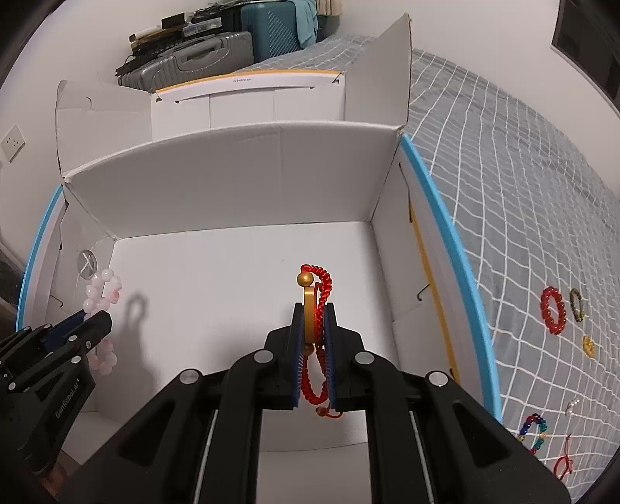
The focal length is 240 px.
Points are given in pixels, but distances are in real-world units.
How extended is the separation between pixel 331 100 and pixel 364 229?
24.3 cm

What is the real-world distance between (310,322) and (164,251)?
0.214 m

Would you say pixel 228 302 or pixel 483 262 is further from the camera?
pixel 483 262

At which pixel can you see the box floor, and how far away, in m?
(217, 271), 0.224 m

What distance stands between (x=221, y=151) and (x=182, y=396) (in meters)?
0.169

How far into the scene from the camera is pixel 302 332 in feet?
0.318

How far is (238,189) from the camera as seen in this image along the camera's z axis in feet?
0.662

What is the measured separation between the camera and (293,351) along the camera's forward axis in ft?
0.264

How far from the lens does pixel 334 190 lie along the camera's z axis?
0.706ft

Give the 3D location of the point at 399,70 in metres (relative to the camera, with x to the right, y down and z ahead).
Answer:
(0.070, -0.155, 0.151)

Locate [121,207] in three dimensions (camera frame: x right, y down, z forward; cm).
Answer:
(-21.0, -4.8, 18.9)

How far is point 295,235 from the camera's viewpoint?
24.9 cm

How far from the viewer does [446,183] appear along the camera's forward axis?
1.038 ft

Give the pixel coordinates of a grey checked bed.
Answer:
(522,175)

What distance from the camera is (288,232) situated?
0.250 metres

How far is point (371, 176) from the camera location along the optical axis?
0.203m

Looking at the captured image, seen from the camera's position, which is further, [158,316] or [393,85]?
[158,316]

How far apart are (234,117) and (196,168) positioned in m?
0.223

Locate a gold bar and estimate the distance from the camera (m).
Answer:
[309, 315], 0.105 m
